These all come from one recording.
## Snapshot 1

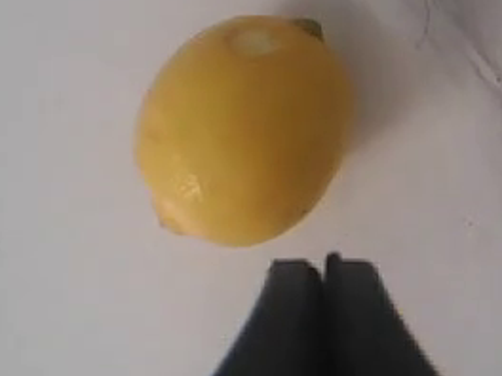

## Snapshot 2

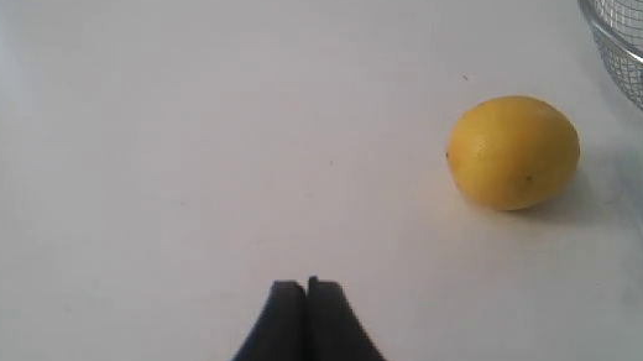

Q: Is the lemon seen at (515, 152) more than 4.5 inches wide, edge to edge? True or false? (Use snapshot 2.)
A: false
